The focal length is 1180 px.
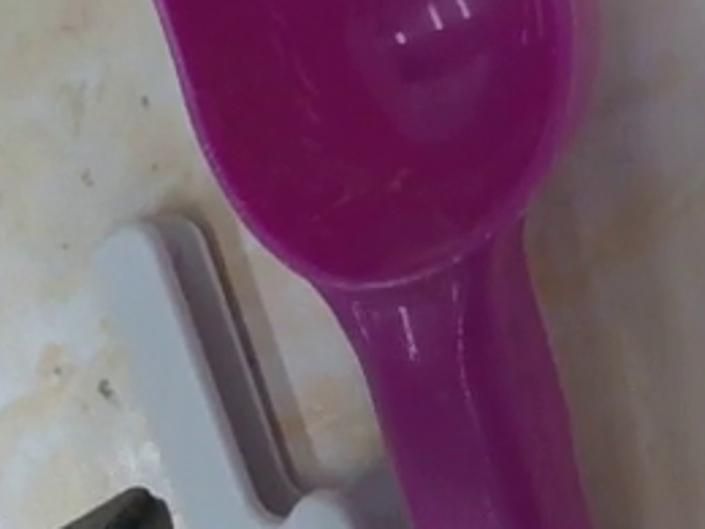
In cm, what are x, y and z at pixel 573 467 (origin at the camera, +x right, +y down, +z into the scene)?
(3.3, 3.0, 16.8)

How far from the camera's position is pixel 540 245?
19.0cm

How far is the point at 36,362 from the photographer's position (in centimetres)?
22.8

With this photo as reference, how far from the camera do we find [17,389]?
0.753 ft

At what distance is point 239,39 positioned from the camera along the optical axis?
0.563 ft

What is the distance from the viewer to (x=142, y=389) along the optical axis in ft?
0.695

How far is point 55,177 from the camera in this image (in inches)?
8.79

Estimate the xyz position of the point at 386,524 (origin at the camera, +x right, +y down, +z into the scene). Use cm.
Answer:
(0.6, 4.2, 18.8)

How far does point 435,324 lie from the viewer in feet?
0.510

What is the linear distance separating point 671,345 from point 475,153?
5.0cm

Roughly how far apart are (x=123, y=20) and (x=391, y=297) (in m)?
0.088

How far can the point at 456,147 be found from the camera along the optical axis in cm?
16.5

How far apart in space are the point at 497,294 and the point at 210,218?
72 mm

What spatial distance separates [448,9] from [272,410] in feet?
0.253

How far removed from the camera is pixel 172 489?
8.37 inches

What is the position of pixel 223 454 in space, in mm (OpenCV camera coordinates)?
(-21, 33, 205)
